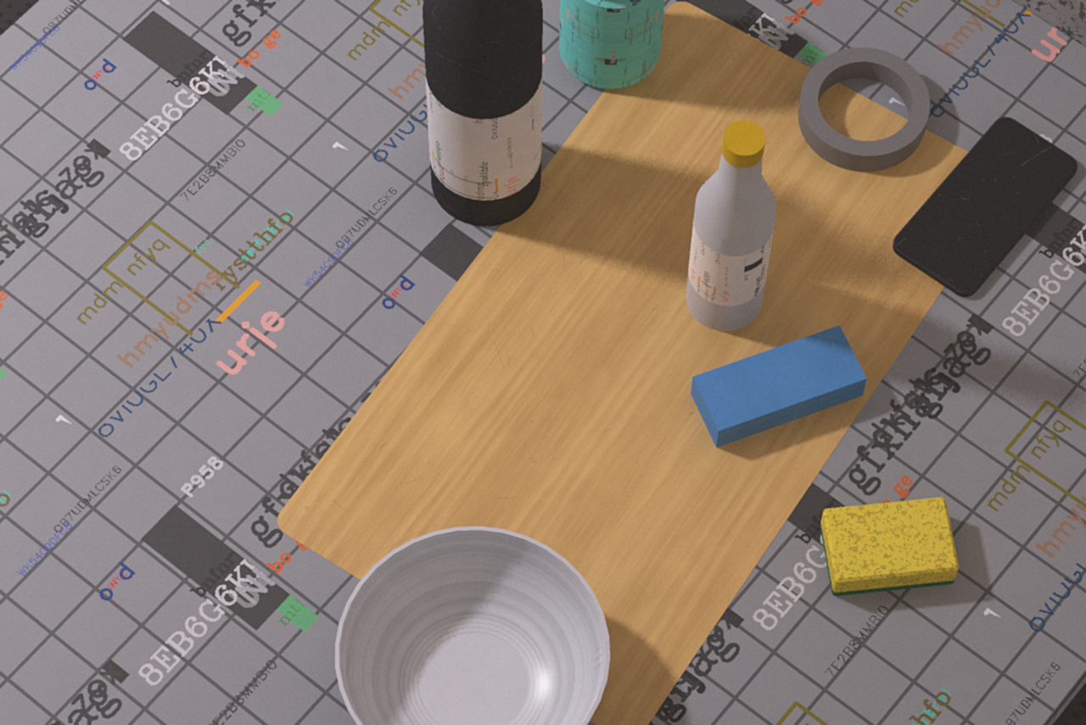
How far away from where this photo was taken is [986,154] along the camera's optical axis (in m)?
2.325

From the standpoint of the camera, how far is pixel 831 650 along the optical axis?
2.131 metres

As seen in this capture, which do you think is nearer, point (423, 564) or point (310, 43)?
point (423, 564)

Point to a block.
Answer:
(778,385)

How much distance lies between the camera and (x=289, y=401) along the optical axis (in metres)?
2.226

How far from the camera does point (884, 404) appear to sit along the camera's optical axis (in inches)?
87.71

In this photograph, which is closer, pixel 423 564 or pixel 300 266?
pixel 423 564

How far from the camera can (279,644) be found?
2.131m

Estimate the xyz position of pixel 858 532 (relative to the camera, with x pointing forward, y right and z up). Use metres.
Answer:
(2.146, 0.233, -0.126)

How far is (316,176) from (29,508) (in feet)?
1.173

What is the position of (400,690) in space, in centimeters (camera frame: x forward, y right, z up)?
(210.7, -10.4, -23.8)

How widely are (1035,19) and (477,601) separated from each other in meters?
0.697

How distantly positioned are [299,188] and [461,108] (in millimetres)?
215

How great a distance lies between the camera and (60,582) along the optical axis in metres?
2.153

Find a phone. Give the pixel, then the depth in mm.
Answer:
[984,206], 2302 mm

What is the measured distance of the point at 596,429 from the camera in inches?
87.22

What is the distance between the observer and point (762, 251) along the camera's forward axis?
2.166m

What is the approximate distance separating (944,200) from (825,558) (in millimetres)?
326
